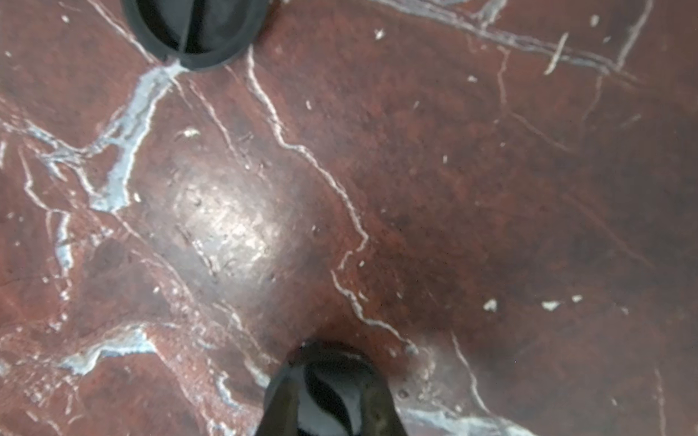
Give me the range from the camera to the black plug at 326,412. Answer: Approx. 10.8 cm
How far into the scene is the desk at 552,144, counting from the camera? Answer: Approx. 9.4 cm
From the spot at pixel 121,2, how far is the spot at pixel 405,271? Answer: Approx. 9.4 cm
